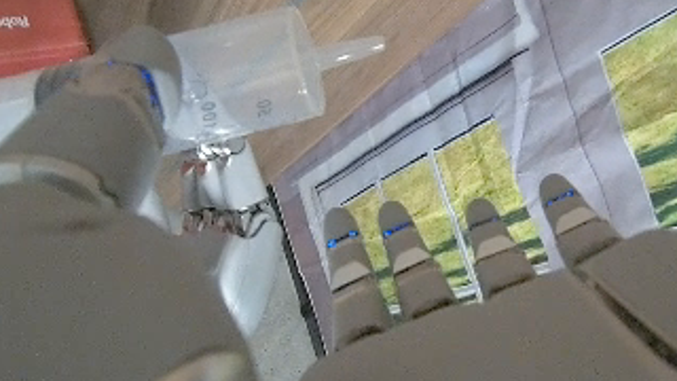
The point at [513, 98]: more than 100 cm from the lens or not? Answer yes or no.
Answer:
no
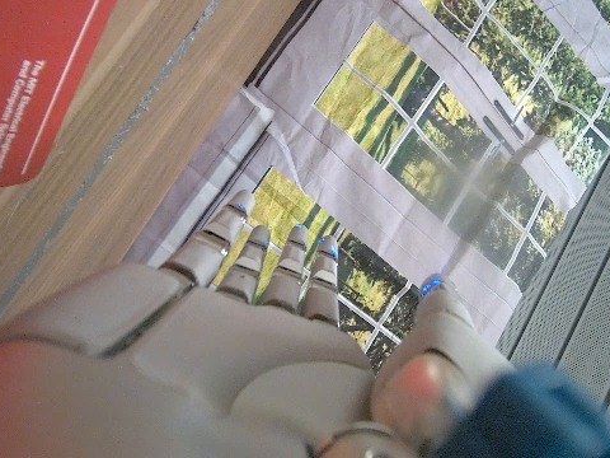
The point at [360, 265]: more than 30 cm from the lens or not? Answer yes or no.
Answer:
yes
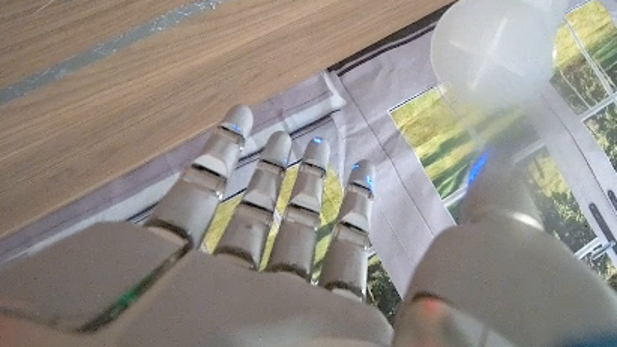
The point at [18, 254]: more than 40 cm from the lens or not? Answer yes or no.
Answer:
yes
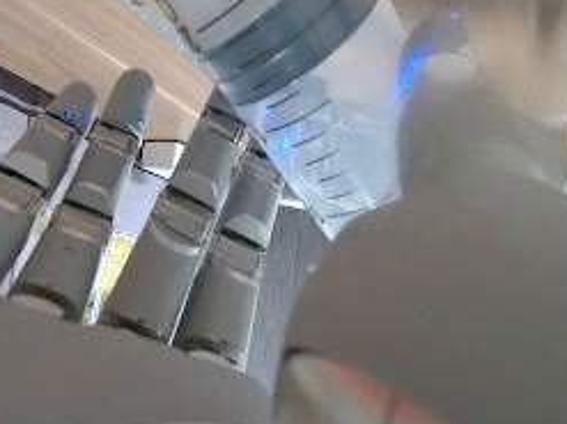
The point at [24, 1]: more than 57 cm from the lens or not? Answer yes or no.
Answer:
no
